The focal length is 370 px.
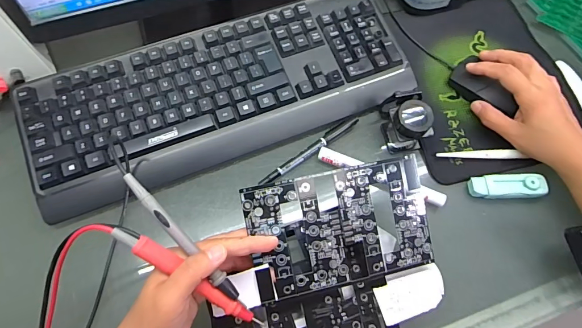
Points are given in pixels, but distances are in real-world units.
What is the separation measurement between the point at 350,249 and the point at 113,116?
0.286m

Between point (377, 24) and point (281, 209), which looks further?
point (377, 24)

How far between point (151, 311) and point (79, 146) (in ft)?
0.685

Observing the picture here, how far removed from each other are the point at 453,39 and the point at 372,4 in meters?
0.123

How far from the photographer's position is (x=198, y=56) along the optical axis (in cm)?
41.7

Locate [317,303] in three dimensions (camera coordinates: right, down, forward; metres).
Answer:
(0.025, 0.129, 0.338)

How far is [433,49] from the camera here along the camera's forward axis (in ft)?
1.568

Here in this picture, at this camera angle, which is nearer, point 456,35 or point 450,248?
point 450,248

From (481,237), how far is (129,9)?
1.561ft

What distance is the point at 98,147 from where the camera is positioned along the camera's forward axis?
38.3 cm

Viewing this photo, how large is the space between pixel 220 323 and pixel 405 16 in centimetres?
44.1

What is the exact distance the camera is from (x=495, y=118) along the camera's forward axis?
41.3 cm

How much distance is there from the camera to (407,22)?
0.493m

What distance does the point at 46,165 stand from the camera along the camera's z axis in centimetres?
37.5

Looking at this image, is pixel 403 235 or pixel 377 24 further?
pixel 377 24

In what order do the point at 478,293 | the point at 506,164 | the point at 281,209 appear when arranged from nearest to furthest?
1. the point at 281,209
2. the point at 478,293
3. the point at 506,164

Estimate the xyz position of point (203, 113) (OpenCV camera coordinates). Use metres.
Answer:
(-0.097, -0.056, 0.402)

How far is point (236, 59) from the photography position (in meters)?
0.420

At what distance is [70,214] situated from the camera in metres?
0.380

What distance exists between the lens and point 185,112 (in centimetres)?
39.9

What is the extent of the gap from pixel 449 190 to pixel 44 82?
46.3cm

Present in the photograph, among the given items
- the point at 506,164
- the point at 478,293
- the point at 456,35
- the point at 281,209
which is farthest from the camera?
the point at 456,35

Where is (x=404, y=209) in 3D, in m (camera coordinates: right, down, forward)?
(0.106, 0.042, 0.339)
